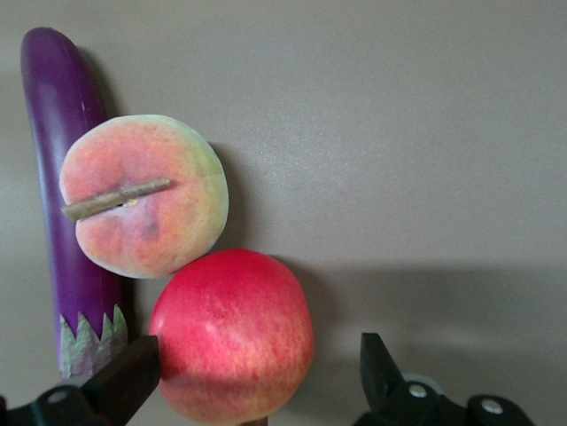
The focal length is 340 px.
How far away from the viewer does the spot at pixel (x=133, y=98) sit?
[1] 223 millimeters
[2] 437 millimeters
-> [1] 223 millimeters
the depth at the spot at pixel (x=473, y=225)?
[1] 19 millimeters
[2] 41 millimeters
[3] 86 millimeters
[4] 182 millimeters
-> [4] 182 millimeters
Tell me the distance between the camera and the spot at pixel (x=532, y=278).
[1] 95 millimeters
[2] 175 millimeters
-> [2] 175 millimeters
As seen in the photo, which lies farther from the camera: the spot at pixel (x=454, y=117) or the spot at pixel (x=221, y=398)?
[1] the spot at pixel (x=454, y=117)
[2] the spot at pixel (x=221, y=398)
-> [1] the spot at pixel (x=454, y=117)
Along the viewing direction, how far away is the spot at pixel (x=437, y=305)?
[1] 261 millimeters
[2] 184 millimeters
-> [2] 184 millimeters
